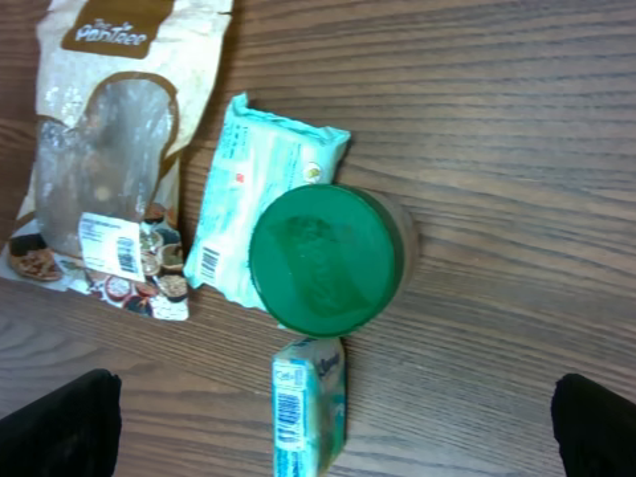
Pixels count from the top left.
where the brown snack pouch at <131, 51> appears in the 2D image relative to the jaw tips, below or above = above
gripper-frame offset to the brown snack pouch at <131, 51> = 137 mm left, then 66 mm up, then 219 mm forward
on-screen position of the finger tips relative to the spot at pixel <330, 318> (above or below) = below
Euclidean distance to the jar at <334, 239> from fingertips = 90 mm
